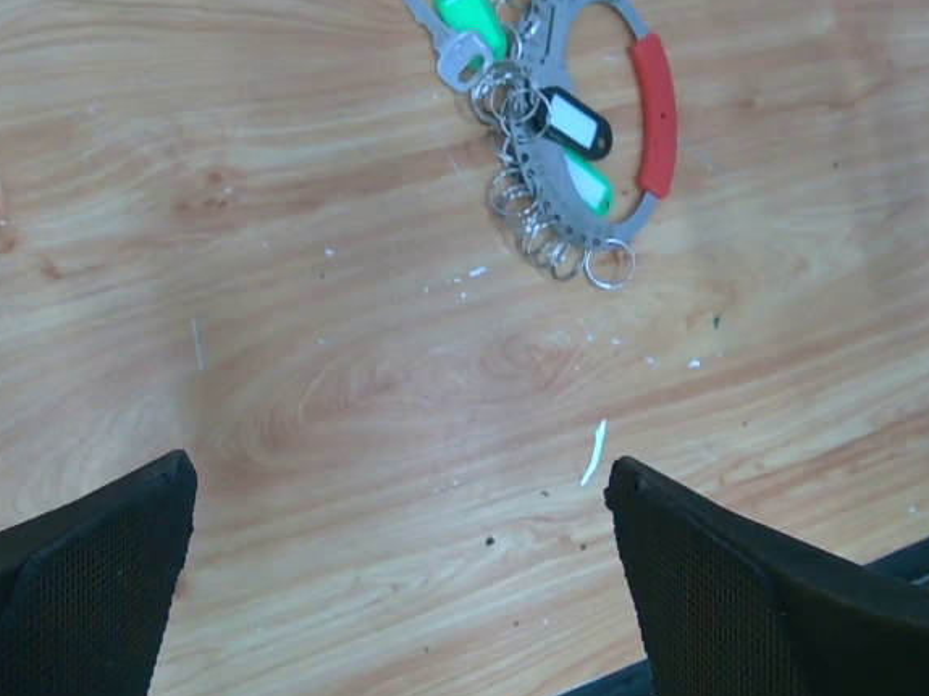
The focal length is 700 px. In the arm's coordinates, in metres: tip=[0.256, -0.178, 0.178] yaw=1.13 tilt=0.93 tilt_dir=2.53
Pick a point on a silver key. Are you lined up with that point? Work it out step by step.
Silver key: pixel (458, 46)
Spot straight below the gripper: (317, 431)
Gap right in the image ≈ 0.059 m
Gap up in the image ≈ 0.180 m
Image right, in the arm's axes = (cos(yaw), sin(yaw)) = (cos(1.13), sin(1.13)) = (0.427, 0.904)
Image up, in the arm's axes = (-sin(yaw), cos(yaw)) = (-0.904, 0.427)
Move = gap right × image right + gap up × image up = 0.059 × (0.427, 0.904) + 0.180 × (-0.904, 0.427) = (-0.138, 0.130) m
New position = tip + move = (0.256, -0.178) + (-0.138, 0.130) = (0.118, -0.048) m
Length of the move = √((-0.138)² + 0.130²) = 0.190 m
Lined up (within 0.02 m)? 0.190 ≥ 0.02, so no
